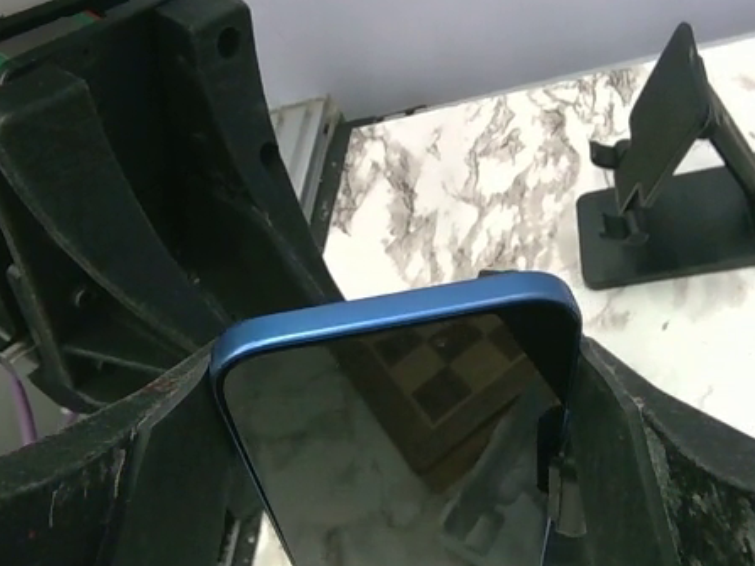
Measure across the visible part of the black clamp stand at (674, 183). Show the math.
True size: about 11.8 cm
Endpoints: (656, 64), (688, 274)
Size in pixels = sqrt((688 - 656)^2 + (274 - 64)^2) = 212 px
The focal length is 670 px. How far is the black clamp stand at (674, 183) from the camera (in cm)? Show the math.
Depth = focal length * true size / size in pixels = 670 * 11.8 / 212 = 37.3 cm
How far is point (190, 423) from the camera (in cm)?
11.2
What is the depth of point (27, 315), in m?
0.169
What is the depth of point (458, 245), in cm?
45.5
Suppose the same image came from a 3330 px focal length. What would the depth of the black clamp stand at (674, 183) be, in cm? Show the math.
Depth = focal length * true size / size in pixels = 3330 * 11.8 / 212 = 185.3 cm
